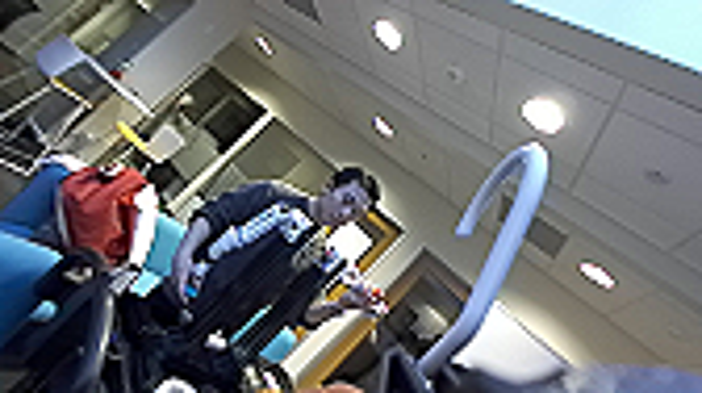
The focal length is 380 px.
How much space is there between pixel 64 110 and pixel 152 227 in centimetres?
268.9

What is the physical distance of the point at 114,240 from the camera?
175.5 centimetres

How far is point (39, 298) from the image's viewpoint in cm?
101.1

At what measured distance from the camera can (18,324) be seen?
1.007m

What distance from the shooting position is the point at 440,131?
3193 mm

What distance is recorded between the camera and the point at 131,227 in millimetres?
1828

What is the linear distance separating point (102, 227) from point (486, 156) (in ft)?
8.618

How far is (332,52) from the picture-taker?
13.053 ft

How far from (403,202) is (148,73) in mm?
3258

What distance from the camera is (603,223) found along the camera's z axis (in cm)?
251.6

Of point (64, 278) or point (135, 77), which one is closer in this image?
point (64, 278)

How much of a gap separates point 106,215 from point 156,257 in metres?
0.683

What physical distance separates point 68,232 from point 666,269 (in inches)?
130.24

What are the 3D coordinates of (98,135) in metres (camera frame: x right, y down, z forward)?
(-2.668, -0.764, 4.013)

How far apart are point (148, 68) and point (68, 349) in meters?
4.124

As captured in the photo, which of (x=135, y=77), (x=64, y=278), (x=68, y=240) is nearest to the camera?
(x=64, y=278)

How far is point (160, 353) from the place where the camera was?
106.5 centimetres

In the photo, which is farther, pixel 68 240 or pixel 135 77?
pixel 135 77

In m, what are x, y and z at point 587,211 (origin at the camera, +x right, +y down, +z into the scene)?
(1.663, 0.029, 2.577)

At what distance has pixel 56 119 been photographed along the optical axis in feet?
11.884

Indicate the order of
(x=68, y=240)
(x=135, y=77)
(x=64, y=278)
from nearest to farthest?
(x=64, y=278)
(x=68, y=240)
(x=135, y=77)

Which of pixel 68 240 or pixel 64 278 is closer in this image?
pixel 64 278

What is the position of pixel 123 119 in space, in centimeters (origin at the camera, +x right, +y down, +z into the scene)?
(-246.8, -97.2, 413.2)
